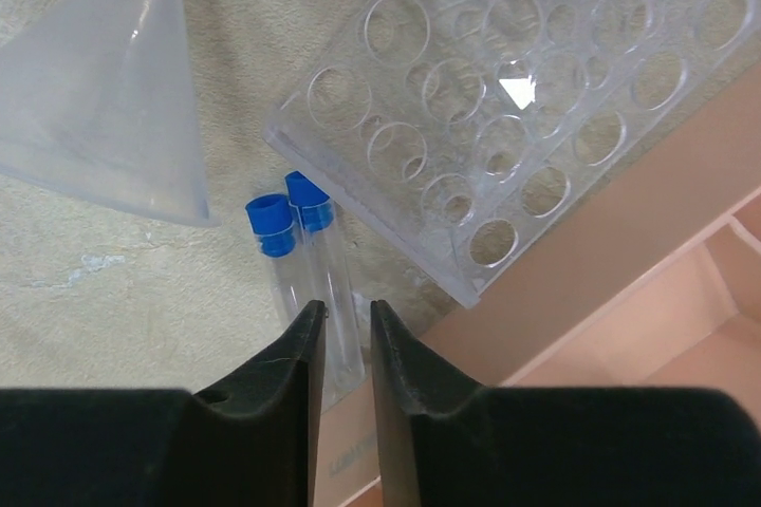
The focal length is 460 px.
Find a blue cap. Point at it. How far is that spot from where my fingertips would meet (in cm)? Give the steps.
Where the fingertips would meet: pixel (347, 308), depth: about 15.0 cm
Blue cap: pixel (270, 217), depth: about 13.7 cm
Ahead = object depth - fingertip depth = 13.7 - 15.0 = -1.3 cm
Right of the fingertips: about -2.3 cm
Down from the fingertips: about -2.8 cm
Straight-line distance = sqrt(ahead^2 + right^2 + down^2) = sqrt((-1.3)^2 + (-2.3)^2 + (-2.8)^2) = 3.8 cm
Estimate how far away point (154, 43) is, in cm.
12.1
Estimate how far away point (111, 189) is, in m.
0.136
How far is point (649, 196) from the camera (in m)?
0.144
